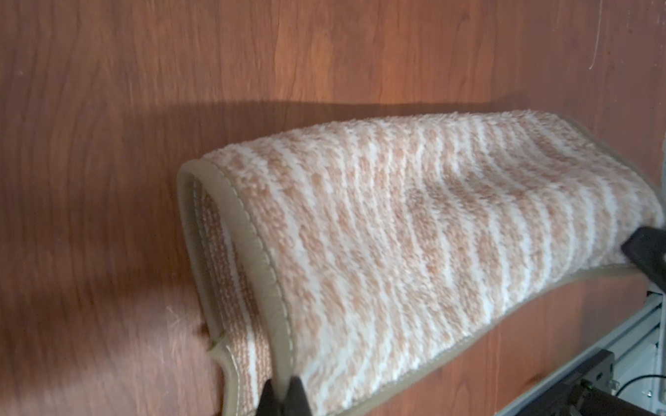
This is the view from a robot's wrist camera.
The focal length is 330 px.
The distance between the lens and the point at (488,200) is 189 millimetres.
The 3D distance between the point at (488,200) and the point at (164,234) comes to 161 millimetres.
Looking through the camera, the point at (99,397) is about 114 millimetres away.
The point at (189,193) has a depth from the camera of 117 millimetres.
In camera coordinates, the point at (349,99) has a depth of 169 millimetres.
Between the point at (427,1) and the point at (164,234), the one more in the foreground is the point at (164,234).
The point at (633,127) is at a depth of 420 millimetres.
